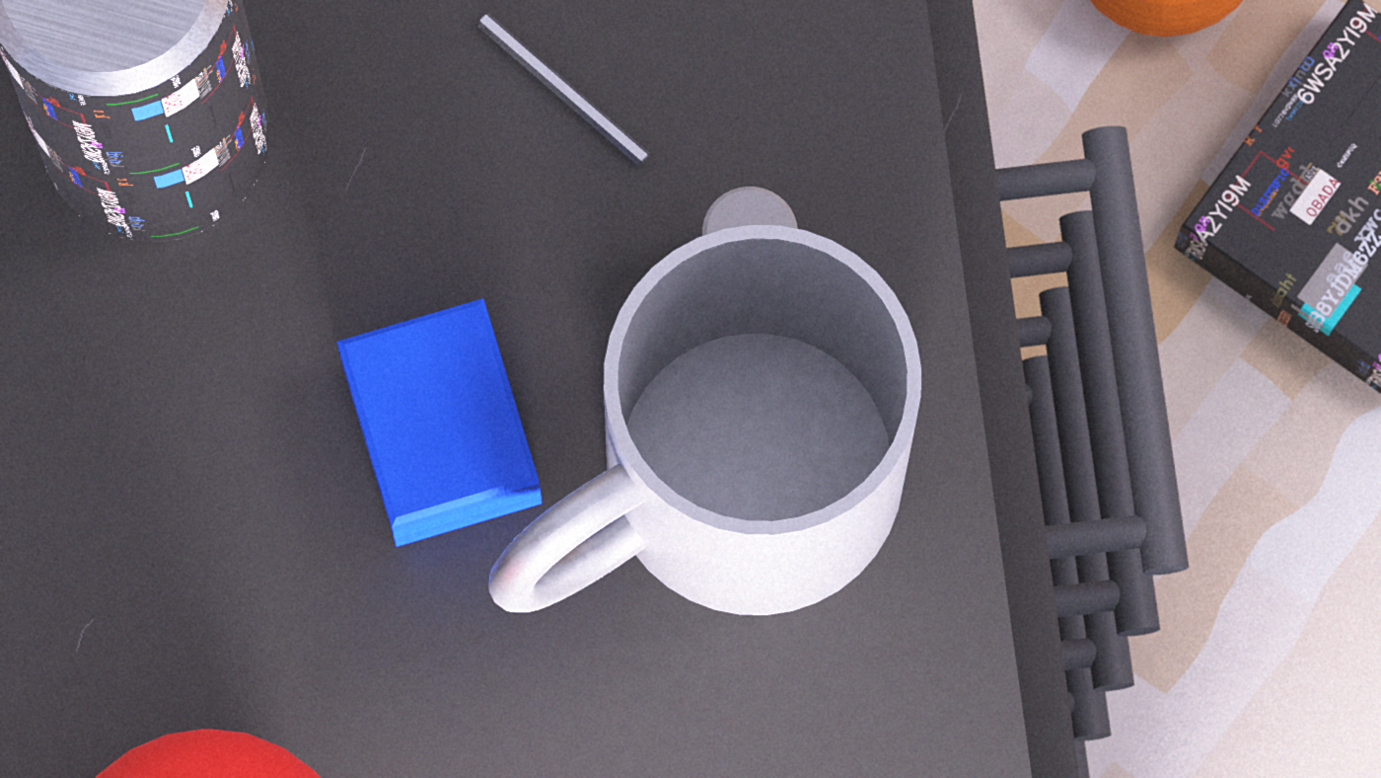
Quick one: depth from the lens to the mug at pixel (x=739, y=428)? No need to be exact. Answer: Around 1.4m.
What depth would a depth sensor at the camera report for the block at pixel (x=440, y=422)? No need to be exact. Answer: Around 1.3m.
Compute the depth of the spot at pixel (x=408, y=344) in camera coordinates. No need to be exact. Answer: Around 1.3m.
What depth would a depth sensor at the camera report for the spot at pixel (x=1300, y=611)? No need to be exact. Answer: Around 1.8m.
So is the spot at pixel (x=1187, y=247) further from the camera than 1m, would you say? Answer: Yes.
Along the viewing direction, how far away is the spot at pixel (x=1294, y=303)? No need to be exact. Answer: Around 1.8m.
